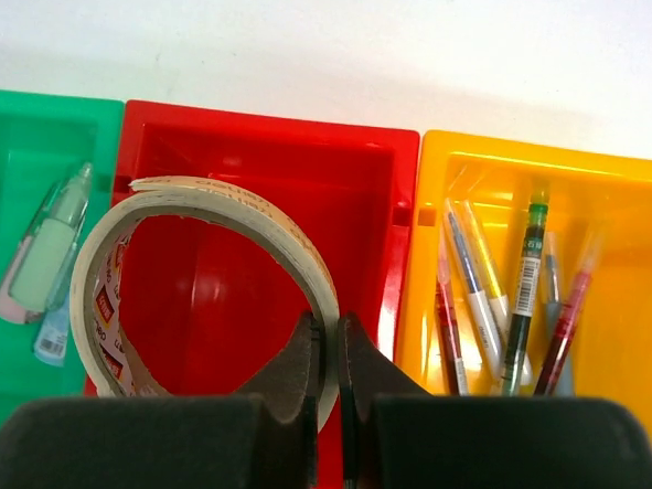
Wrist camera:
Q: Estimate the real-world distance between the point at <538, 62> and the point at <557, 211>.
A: 8.9 cm
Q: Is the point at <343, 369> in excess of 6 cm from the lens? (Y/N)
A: Y
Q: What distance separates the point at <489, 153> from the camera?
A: 16.4 cm
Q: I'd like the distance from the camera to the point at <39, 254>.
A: 22.3 cm
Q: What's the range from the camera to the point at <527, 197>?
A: 21.2 cm
